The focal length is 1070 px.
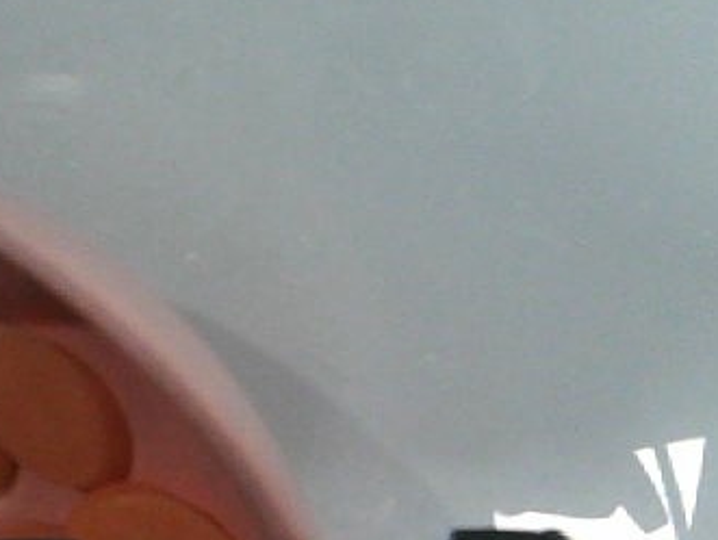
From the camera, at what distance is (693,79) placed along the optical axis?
0.489 feet

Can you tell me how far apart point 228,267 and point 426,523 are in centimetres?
4.8

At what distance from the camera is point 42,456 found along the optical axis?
139mm

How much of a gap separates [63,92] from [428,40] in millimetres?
51

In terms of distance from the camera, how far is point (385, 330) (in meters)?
0.155

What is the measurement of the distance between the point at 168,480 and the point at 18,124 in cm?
5.5

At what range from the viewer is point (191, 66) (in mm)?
148

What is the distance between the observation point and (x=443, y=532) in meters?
0.160

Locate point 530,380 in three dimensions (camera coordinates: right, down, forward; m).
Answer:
(0.024, 0.016, 0.156)

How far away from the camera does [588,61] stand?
14.9cm

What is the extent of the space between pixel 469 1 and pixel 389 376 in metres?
0.053

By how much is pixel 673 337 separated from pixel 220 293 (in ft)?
0.209

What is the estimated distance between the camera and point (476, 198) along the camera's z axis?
152 mm

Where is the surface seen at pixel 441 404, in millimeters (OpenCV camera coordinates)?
(12, 20, 157)

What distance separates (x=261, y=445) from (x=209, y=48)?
56 mm

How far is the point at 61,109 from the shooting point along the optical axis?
0.149 meters

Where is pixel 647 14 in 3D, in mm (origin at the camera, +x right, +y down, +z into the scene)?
(37, -33, 148)

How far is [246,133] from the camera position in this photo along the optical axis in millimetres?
150
